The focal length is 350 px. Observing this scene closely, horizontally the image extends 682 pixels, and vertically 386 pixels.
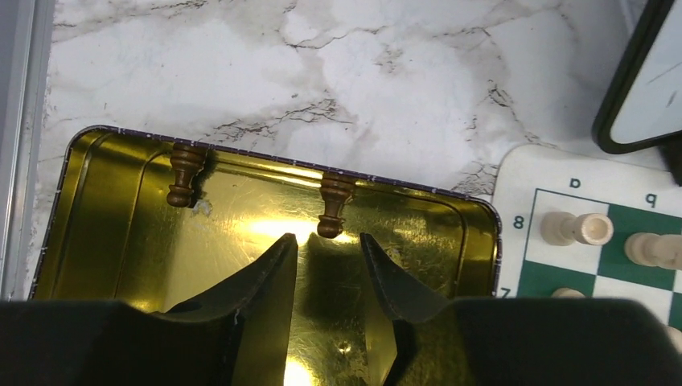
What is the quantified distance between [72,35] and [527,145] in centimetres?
25.6

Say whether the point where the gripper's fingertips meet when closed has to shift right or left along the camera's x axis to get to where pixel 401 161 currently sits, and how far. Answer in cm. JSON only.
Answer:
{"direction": "right", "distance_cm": 3.7}

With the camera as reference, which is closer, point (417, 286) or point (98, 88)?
point (417, 286)

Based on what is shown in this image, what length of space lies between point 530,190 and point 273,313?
14.6cm

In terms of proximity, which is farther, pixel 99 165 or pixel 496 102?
pixel 496 102

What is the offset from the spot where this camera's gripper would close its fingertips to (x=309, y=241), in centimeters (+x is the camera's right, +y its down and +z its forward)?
(-1.1, 0.4, 2.9)

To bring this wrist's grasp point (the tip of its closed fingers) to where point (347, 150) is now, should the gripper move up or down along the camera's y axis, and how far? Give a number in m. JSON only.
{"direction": "up", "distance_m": 0.043}

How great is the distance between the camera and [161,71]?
191 millimetres

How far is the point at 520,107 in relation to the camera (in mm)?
181

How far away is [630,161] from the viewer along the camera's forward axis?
17.6 centimetres

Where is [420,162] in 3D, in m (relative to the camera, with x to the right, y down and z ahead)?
(0.039, -0.018, 0.181)

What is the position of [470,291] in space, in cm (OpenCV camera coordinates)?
(5.9, 4.4, 16.1)

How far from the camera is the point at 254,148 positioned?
0.186 metres

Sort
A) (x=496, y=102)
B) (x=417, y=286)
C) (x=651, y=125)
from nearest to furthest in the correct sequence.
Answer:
(x=417, y=286), (x=651, y=125), (x=496, y=102)

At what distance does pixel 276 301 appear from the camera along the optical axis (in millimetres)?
97

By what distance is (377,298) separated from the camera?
0.266 ft

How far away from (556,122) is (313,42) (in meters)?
0.136

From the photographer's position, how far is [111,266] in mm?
173

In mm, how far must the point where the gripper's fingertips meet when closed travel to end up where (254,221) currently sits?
50

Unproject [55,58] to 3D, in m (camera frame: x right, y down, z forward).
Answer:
(-0.163, -0.078, 0.194)

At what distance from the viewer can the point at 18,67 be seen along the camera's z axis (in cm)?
21.6

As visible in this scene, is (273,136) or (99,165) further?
(273,136)

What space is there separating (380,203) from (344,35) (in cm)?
9.3

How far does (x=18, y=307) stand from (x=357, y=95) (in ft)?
0.555

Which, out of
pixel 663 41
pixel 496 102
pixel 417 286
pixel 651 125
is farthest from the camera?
pixel 496 102

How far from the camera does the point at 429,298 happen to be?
3.14 inches

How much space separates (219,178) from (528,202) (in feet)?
0.522
